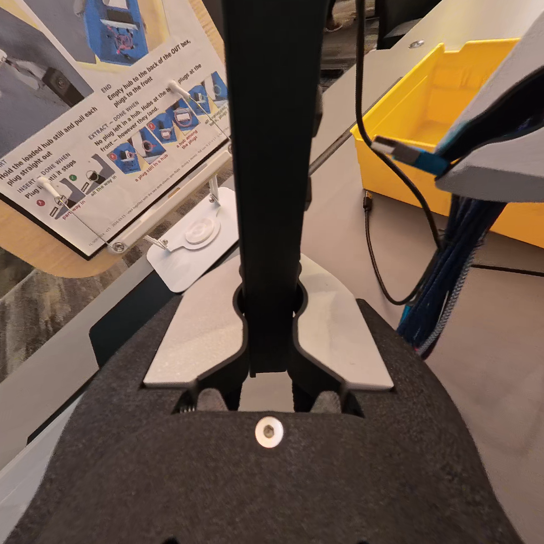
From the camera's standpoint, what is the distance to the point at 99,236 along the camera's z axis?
0.850ft

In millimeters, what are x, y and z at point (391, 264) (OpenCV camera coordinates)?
(158, -10, 300)

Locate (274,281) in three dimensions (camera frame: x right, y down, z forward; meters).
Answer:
(0.001, 0.003, 0.086)

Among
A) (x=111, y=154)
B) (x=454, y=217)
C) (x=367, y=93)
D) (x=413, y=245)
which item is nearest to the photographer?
(x=454, y=217)

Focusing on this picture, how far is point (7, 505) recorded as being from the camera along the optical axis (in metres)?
0.23

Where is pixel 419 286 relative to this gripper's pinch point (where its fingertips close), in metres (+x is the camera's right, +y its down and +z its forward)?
(0.164, 0.024, 0.109)

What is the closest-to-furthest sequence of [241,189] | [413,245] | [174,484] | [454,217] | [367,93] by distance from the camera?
[174,484] → [241,189] → [454,217] → [413,245] → [367,93]

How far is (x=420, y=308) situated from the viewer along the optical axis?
0.428ft

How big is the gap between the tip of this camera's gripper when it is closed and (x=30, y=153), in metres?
0.28

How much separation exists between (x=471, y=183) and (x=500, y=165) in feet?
0.04

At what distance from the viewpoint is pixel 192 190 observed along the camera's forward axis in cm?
29.6

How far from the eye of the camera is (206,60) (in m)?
0.28

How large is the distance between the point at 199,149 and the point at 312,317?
295 mm

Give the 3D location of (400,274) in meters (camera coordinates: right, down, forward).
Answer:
(0.163, 0.004, 0.289)

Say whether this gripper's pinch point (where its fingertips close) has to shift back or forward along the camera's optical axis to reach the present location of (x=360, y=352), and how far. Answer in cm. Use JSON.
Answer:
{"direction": "back", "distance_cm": 7.2}

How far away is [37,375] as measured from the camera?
408 mm

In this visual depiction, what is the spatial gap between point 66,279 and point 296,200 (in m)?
2.52

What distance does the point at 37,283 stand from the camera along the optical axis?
80.49 inches

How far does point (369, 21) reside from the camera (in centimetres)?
240.6

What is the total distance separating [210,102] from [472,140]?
1.005 feet

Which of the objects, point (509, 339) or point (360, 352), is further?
point (509, 339)

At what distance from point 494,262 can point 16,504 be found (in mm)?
574

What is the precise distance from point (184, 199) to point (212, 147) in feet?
0.25

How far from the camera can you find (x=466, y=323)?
24.1 centimetres

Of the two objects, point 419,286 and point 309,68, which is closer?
point 309,68

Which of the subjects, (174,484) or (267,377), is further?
(267,377)

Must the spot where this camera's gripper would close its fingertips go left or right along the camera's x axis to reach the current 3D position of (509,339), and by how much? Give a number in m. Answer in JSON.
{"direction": "right", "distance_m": 0.233}
